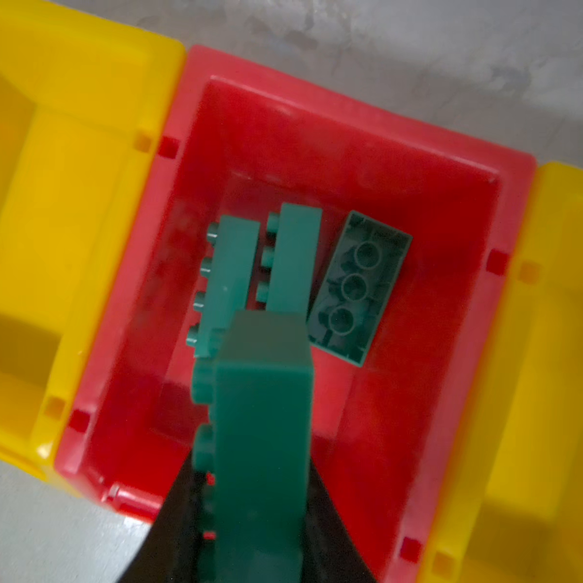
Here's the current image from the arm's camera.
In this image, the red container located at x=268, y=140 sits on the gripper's right.
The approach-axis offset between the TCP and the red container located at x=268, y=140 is 3.3 inches.
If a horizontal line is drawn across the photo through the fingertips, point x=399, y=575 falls below it.
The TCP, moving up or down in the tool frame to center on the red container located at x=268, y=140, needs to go 3.0 inches up.
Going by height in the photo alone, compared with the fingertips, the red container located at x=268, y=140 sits higher.
